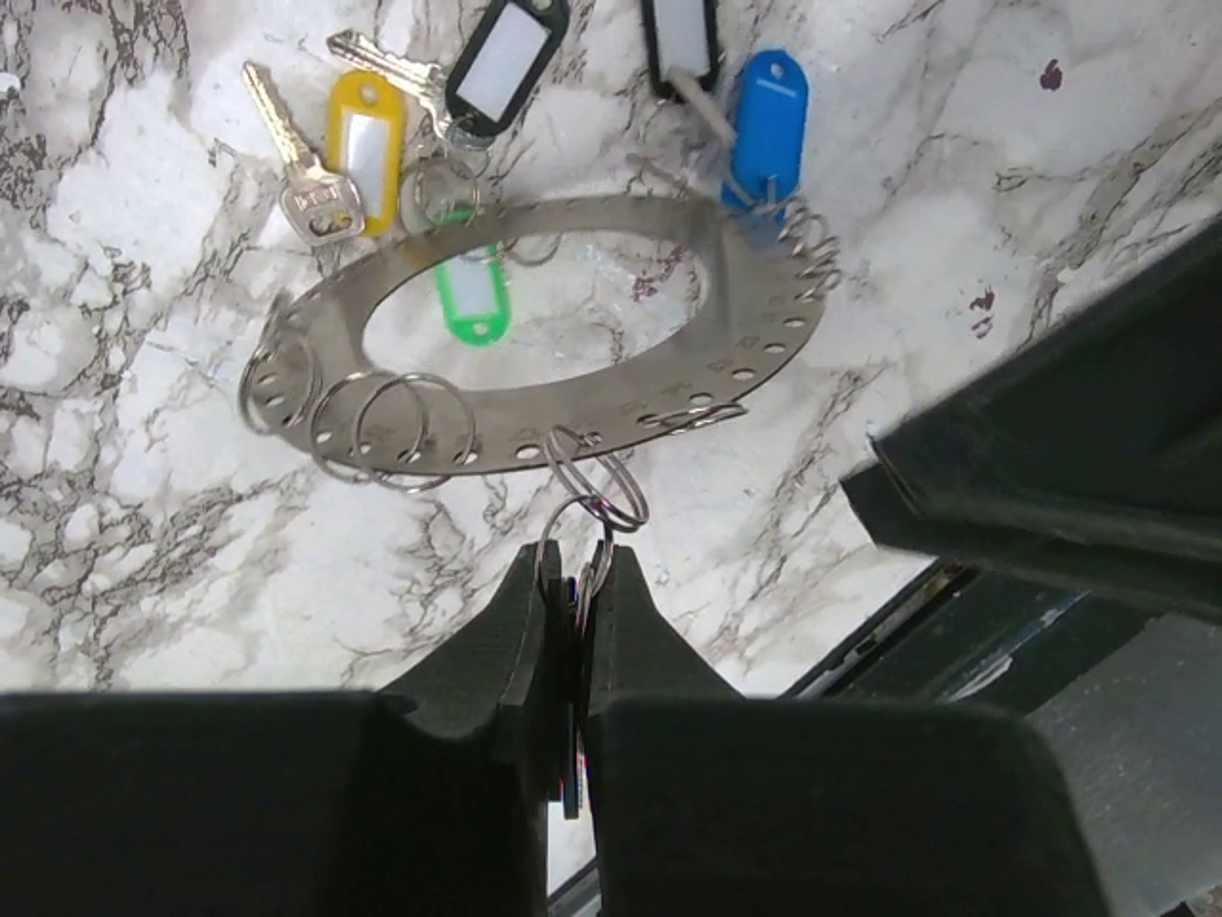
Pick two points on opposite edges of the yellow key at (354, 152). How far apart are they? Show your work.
Physical size ~ 2.2 cm
Edge pixels: (326, 151), (399, 155)
Size in pixels = sqrt((399 - 326)**2 + (155 - 151)**2) = 73 px
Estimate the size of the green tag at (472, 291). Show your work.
Physical size ~ 3.1 cm
Edge pixels: (465, 258), (485, 344)
Size in pixels = sqrt((485 - 465)**2 + (344 - 258)**2) = 88 px
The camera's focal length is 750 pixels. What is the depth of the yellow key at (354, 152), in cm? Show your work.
Depth = focal length * physical size / size in pixels = 750 * 2.2 / 73 = 22.6 cm
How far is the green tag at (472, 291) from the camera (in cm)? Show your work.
Depth = focal length * physical size / size in pixels = 750 * 3.1 / 88 = 26.4 cm
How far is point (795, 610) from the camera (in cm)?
37.5
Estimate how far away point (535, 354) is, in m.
0.277
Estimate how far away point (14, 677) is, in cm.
32.8
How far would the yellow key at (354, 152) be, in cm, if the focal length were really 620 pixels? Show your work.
Depth = focal length * physical size / size in pixels = 620 * 2.2 / 73 = 18.7 cm
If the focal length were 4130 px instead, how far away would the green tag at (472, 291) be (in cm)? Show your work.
Depth = focal length * physical size / size in pixels = 4130 * 3.1 / 88 = 145.5 cm
